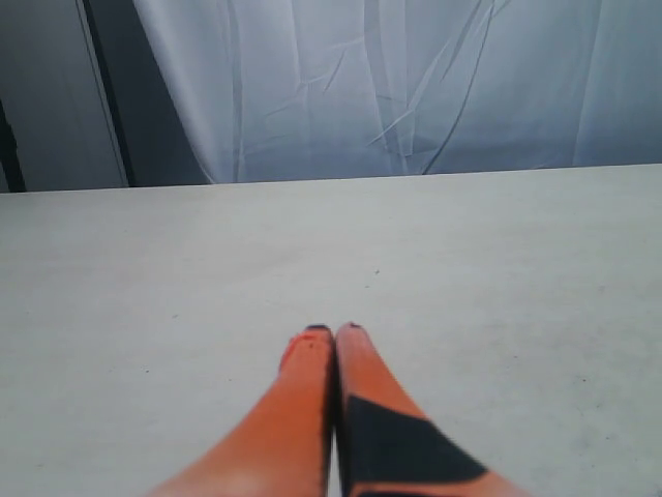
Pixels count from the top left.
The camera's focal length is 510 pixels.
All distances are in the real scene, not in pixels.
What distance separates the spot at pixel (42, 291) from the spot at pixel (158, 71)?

Around 34.7 centimetres.

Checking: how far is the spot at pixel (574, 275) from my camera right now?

It's about 47.7 centimetres away.

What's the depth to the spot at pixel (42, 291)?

Its depth is about 47.4 centimetres.

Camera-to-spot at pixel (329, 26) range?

68.5 centimetres or so.

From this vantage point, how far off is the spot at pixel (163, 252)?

That's 53.1 centimetres.

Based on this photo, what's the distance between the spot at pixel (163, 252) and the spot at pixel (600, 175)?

About 55.8 centimetres apart.

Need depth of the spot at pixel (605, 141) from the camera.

I'd estimate 77.6 centimetres.

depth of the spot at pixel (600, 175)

Its depth is about 67.8 centimetres.

